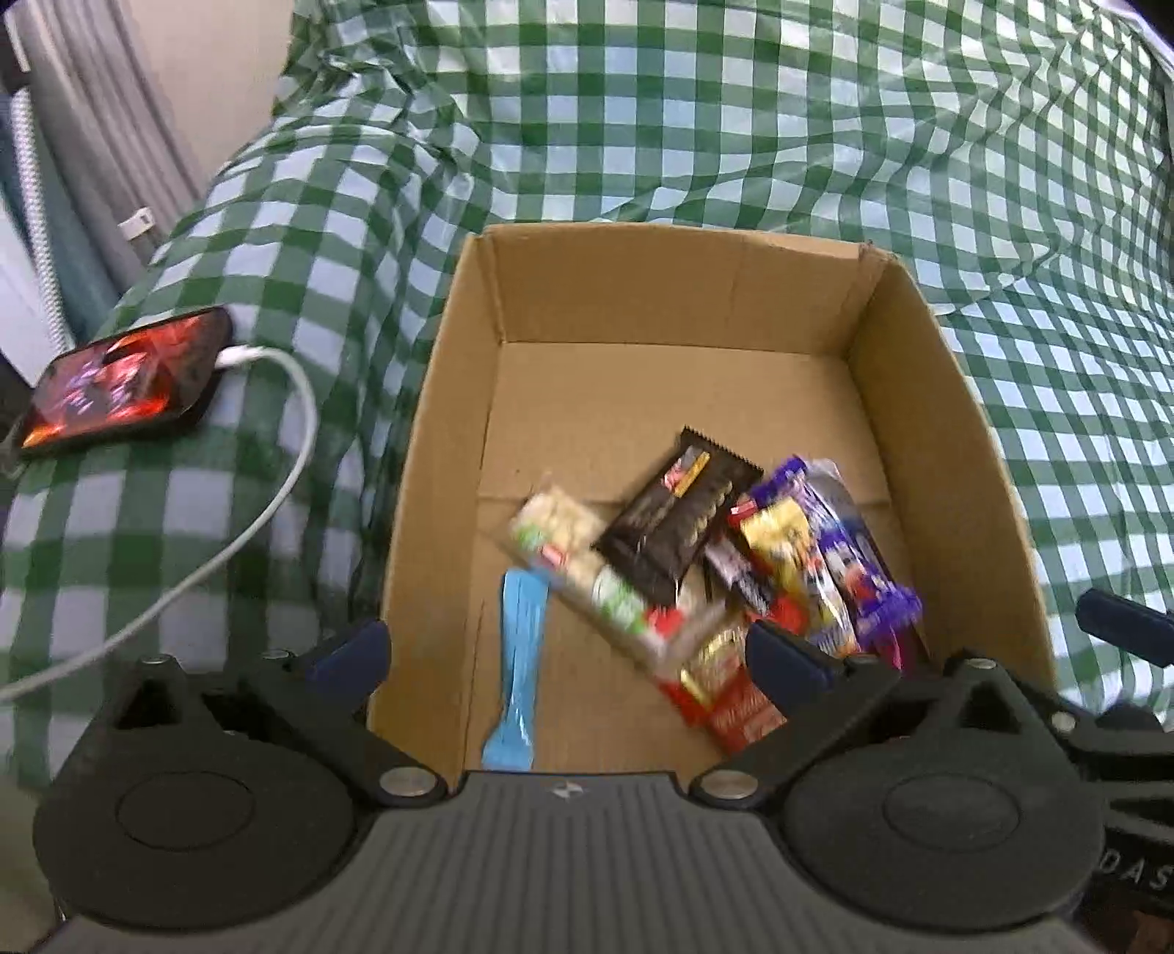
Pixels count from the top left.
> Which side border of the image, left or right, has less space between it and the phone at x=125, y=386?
left
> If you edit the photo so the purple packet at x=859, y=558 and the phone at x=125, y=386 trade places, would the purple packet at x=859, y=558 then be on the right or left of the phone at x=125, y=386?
left
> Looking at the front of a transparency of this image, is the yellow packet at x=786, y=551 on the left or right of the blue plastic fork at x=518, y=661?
right
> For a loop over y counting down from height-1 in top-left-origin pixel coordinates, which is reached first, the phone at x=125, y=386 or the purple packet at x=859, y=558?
the purple packet
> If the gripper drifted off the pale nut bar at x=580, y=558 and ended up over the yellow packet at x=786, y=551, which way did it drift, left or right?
right
